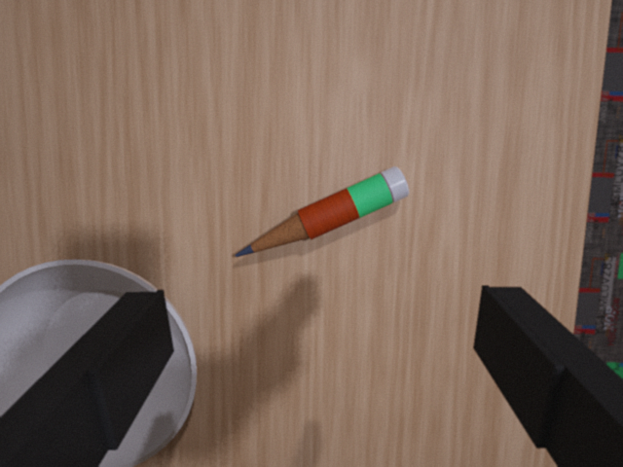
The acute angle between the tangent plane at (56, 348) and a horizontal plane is 0 deg.
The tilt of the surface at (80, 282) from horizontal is 40 deg.
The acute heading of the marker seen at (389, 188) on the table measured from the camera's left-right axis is 24 deg.
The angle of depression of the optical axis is 83 deg.
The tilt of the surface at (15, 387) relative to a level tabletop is 47 deg.
